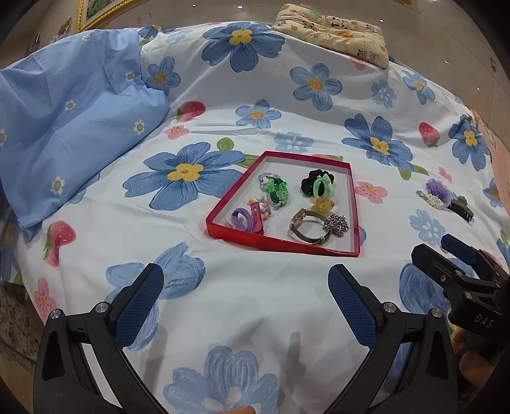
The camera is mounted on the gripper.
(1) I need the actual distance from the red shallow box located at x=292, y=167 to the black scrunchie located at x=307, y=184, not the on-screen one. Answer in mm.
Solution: About 108 millimeters
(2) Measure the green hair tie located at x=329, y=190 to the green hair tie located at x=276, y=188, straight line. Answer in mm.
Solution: About 97 millimeters
